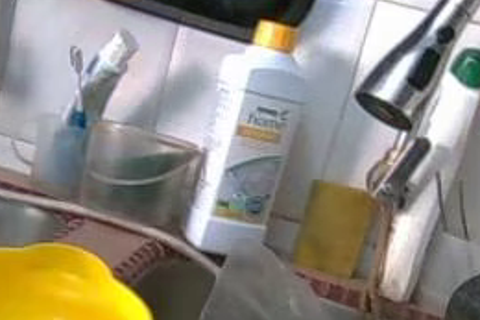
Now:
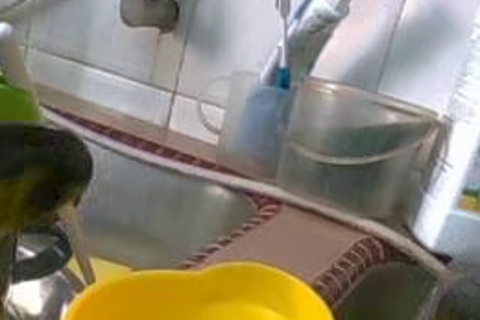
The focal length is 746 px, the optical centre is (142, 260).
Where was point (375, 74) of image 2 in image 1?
[151, 116]
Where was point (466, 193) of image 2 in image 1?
[219, 204]
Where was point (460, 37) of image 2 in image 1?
[209, 89]
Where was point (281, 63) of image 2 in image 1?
[78, 108]
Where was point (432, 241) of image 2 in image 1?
[199, 241]
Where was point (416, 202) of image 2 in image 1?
[186, 213]
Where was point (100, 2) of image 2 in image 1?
out of view
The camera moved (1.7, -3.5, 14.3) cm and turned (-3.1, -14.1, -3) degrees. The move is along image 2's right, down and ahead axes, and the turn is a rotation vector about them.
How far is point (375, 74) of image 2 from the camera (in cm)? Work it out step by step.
In image 1: (151, 116)
Lens distortion: small
Without the rotation = (151, 116) rotated by (3.1, 14.1, 3) degrees = (349, 73)
Shift in x = 349 - 375 = -26 px
Pixels from centre = 349 - 142 = 207 px
Depth = (focal length * move right - pixels from centre * move ahead) / shift = (746 * 1.7 - 207 * 14.3) / (-26) = (1268.2 - 2960.1) / (-26) = -1691.9 / (-26) = 65.1 cm
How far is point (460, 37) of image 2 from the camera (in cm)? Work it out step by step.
In image 1: (209, 89)
Lens distortion: small
Without the rotation = (209, 89) rotated by (3.1, 14.1, 3) degrees = (416, 44)
Shift in x = 416 - 460 = -44 px
Pixels from centre = 416 - 142 = 274 px
Depth = (focal length * move right - pixels from centre * move ahead) / shift = (746 * 1.7 - 274 * 14.3) / (-44) = (1268.2 - 3918.2) / (-44) = -2650 / (-44) = 60.2 cm
